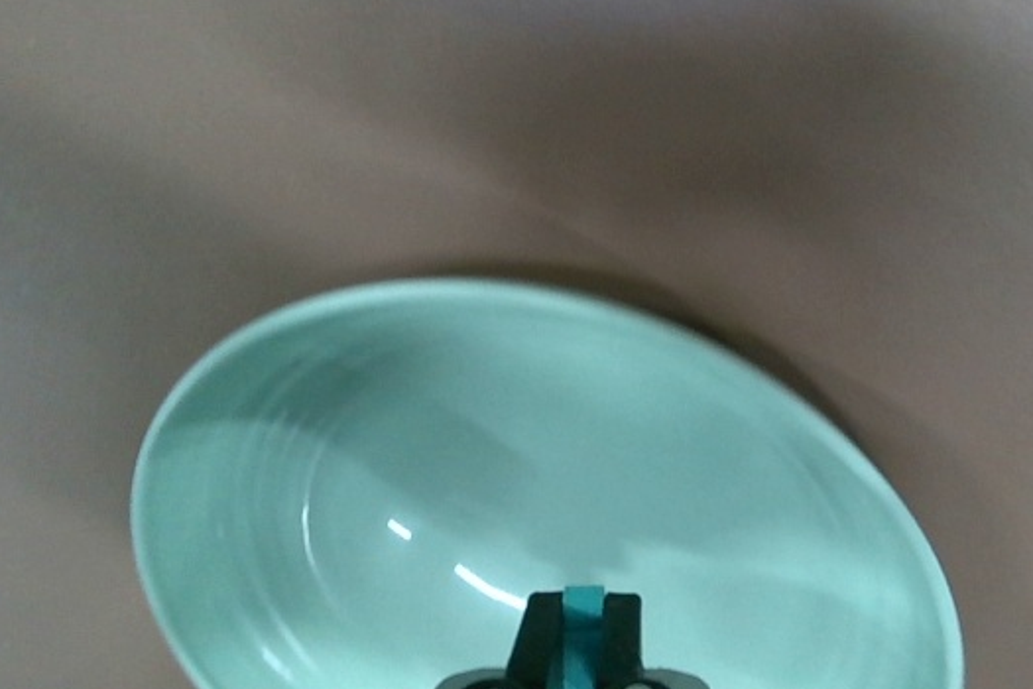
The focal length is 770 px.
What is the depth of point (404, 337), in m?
0.160
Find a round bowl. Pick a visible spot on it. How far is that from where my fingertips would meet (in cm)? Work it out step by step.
Where the fingertips would meet: at (582, 637), depth ≈ 16.4 cm
Round bowl: at (390, 459), depth ≈ 18.6 cm
Forward = object depth − fingertip depth = 18.6 − 16.4 = 2.2 cm
Right of the fingertips ≈ -4.8 cm
Down from the fingertips ≈ -3.5 cm
Distance = √(forward² + right² + down²) = √(2.2² + (-4.8)² + (-3.5)²) = 6.3 cm
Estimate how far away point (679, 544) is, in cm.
18.4
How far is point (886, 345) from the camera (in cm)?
15.6
